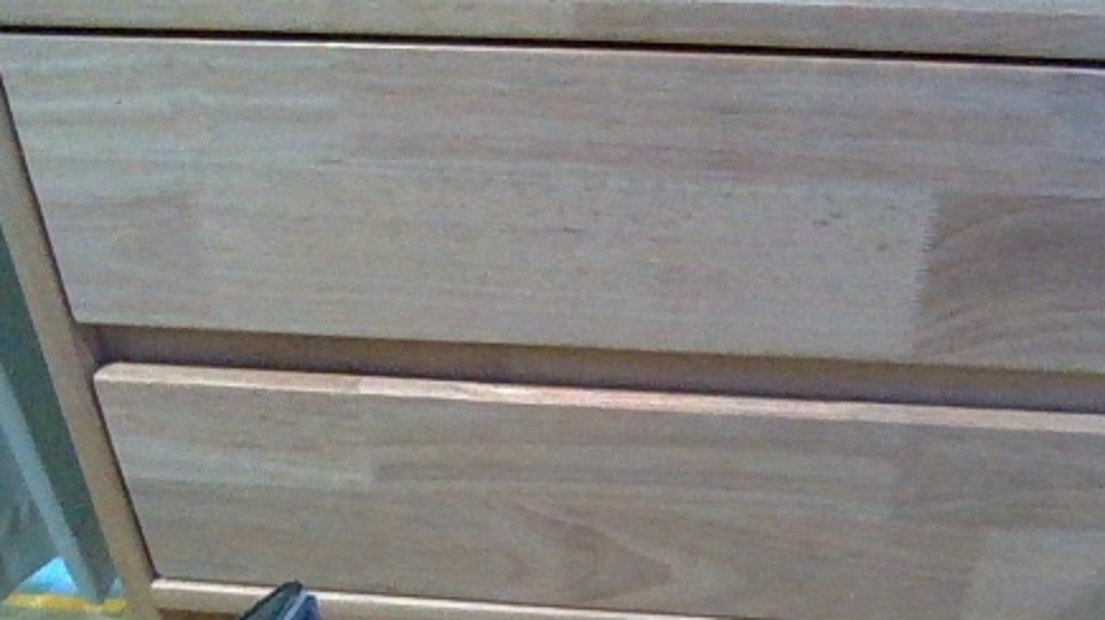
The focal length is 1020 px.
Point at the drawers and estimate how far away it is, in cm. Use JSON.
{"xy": [682, 204], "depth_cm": 41.5}
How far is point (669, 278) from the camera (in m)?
0.434
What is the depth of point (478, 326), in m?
0.455
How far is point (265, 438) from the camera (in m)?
0.496
